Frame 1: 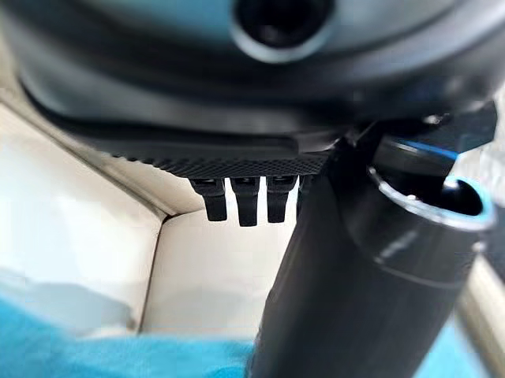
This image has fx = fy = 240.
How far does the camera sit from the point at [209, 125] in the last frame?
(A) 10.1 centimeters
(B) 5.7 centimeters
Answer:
B
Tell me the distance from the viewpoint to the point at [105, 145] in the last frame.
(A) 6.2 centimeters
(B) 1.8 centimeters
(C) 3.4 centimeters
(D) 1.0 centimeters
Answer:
A
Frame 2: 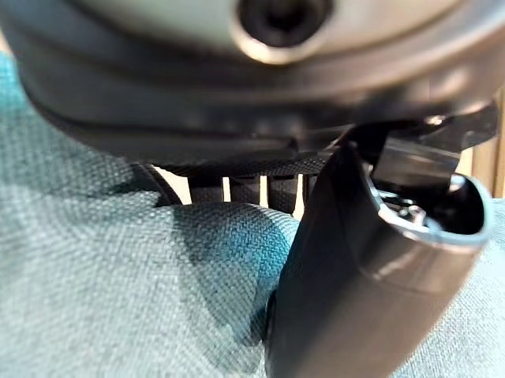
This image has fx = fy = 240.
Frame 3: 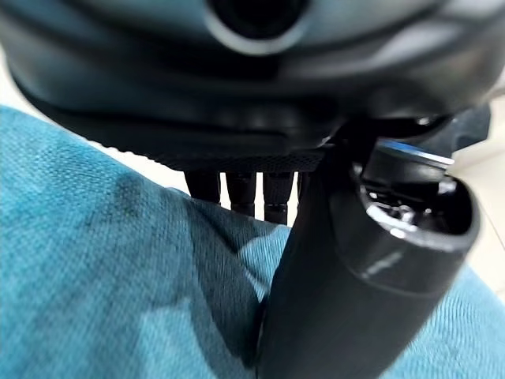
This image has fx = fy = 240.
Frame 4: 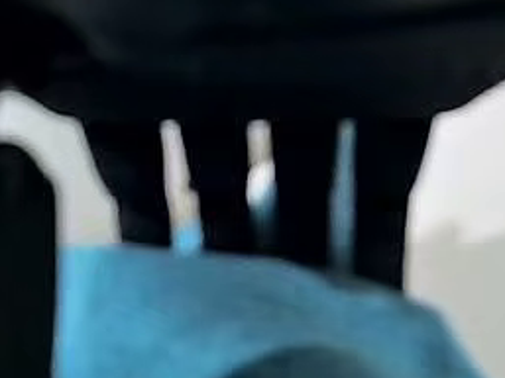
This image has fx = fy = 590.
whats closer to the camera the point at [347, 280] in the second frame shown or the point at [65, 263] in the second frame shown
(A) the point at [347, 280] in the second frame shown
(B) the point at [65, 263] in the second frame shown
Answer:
A
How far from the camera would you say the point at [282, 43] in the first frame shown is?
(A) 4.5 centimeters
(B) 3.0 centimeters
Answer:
A
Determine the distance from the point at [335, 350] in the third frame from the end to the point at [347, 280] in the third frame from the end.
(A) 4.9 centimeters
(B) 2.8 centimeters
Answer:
B
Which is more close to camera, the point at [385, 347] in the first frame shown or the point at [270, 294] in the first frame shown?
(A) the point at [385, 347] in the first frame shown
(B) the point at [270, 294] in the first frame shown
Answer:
A
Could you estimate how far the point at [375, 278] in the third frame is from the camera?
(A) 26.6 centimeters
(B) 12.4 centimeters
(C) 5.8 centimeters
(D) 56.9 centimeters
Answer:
C
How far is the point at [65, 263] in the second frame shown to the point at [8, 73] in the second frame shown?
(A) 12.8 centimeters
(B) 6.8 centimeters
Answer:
B
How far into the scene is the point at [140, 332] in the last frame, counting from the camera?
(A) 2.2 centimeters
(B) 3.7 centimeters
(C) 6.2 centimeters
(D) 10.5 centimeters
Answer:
D
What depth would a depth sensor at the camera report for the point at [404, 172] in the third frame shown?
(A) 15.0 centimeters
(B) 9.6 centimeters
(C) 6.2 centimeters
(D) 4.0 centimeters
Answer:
C
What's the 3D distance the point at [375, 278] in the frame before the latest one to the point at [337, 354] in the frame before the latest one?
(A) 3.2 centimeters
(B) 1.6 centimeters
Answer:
A
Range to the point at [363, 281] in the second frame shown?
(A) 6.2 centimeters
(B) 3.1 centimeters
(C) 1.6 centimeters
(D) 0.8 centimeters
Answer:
A
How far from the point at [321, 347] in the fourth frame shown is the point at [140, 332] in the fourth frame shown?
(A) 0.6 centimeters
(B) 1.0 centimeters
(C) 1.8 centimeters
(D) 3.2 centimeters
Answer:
D
